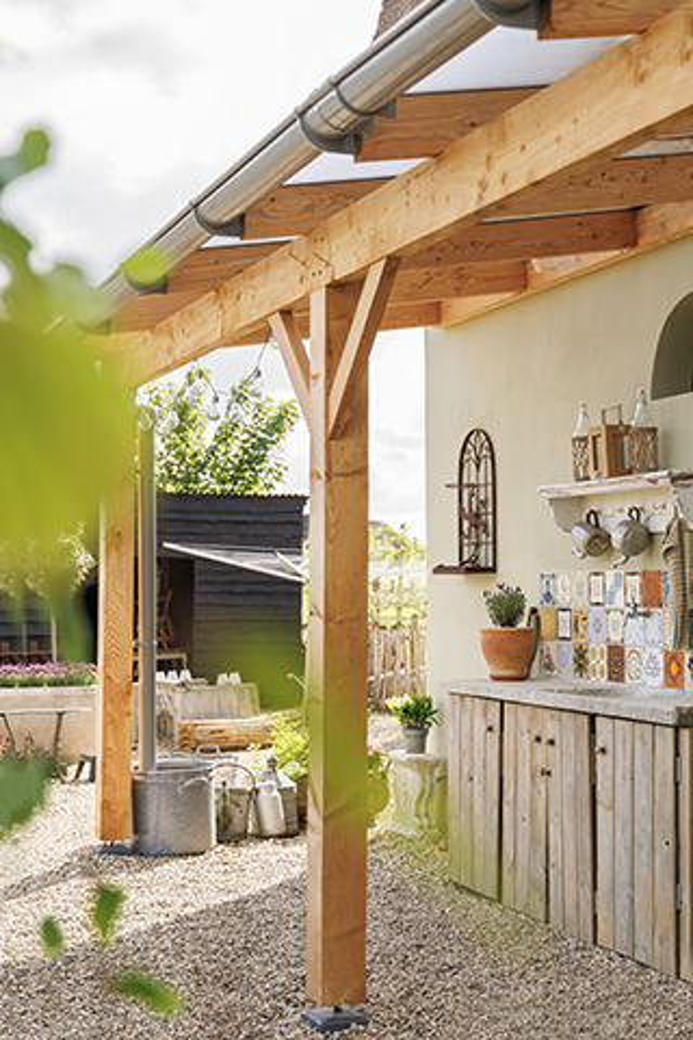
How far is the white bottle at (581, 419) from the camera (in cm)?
550.0
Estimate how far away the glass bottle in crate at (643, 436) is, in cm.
508.2
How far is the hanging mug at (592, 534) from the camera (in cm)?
537.9
